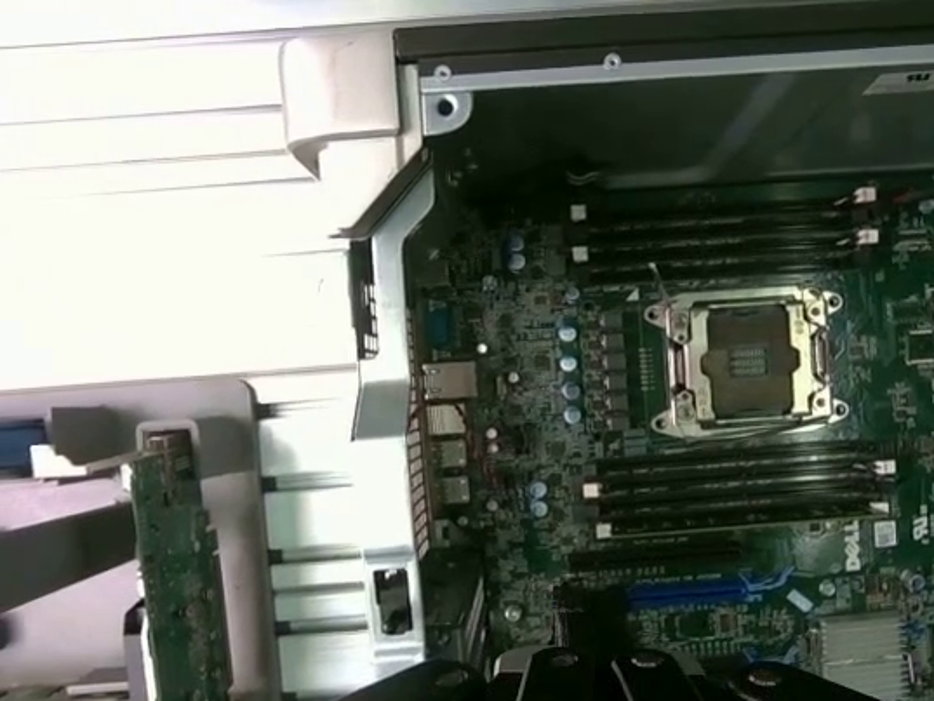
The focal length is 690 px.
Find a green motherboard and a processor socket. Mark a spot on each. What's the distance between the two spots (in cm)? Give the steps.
Green motherboard: at (790, 489), depth ≈ 35.2 cm
Processor socket: at (748, 369), depth ≈ 35.0 cm
Gap in the image plane ≈ 6.6 cm
Depth gap = 35.2 - 35.0 = 0.2 cm
Total distance = sqrt(gap in the image plane^2 + depth gap^2) = sqrt(6.6^2 + 0.2^2) = 6.6 cm
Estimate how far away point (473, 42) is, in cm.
19.8
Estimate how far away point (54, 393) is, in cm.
36.5
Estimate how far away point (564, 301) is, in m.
0.349
